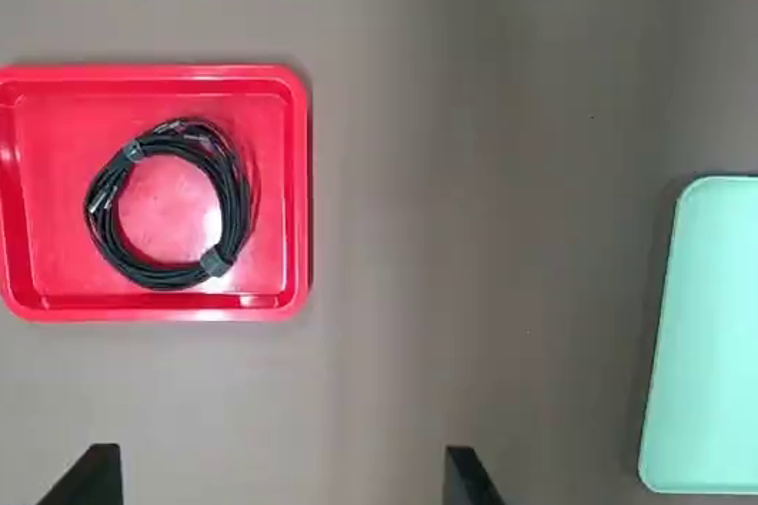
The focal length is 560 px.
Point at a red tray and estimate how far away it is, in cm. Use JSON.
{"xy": [30, 288], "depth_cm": 60.9}
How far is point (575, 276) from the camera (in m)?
0.62
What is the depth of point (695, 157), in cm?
60.1
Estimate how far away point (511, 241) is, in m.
0.62
